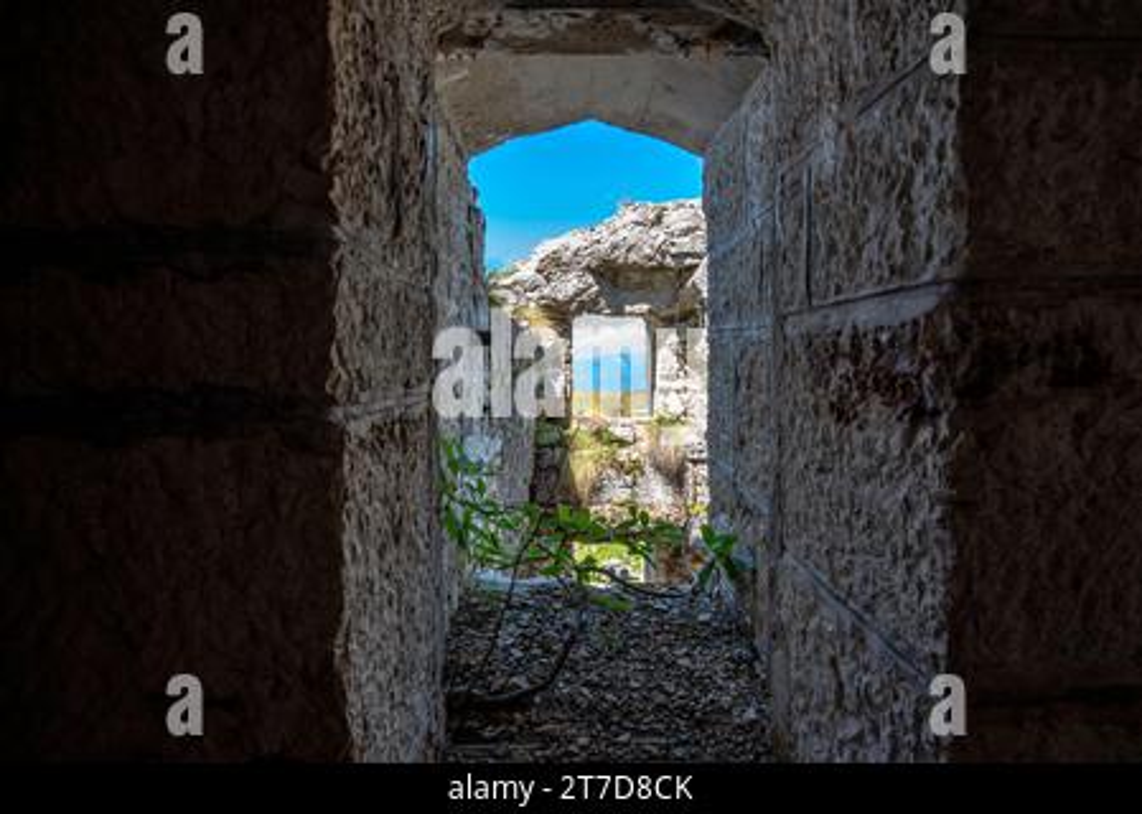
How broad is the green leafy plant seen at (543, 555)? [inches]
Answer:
22.2 in
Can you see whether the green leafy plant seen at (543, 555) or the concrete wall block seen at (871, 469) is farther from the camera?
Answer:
the green leafy plant
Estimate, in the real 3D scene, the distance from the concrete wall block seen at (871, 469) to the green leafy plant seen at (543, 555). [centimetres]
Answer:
125.1 cm
